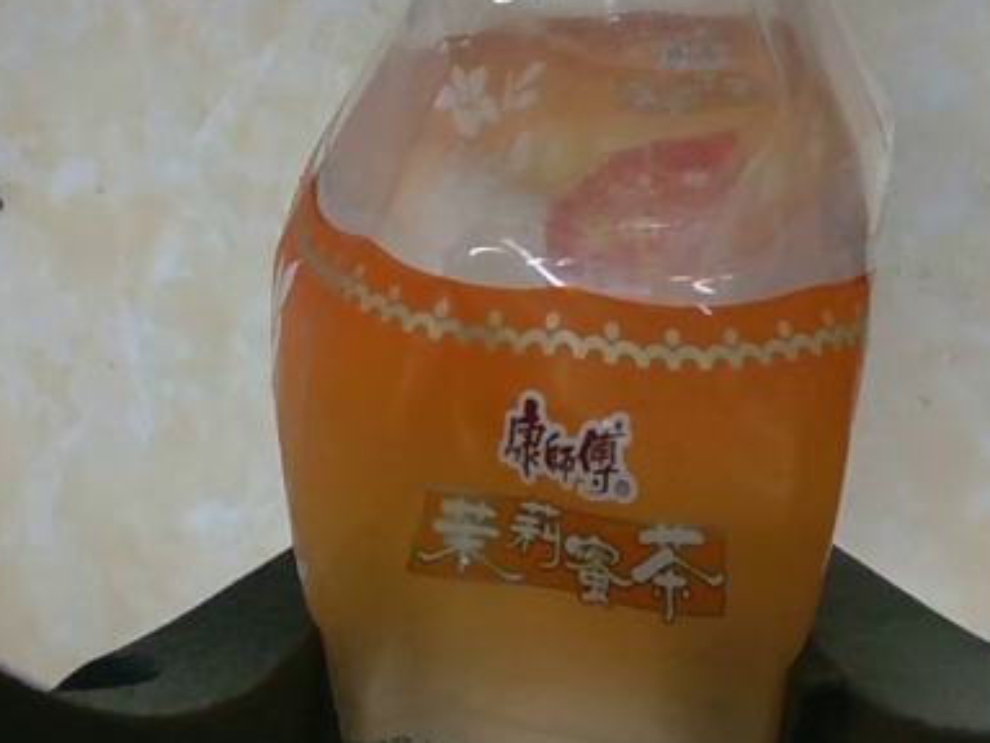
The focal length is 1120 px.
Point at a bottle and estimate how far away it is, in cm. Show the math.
Position in the image: (589, 212)
Endpoints: (274, 317), (864, 317)
Span in the image = 864 − 274 = 590 px
Physical span ≈ 4.7 cm
Depth = focal length × physical span ÷ span in the image = 1120 × 4.7 ÷ 590 = 8.9 cm
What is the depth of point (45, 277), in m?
0.409
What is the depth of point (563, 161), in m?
0.084
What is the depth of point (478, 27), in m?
0.090
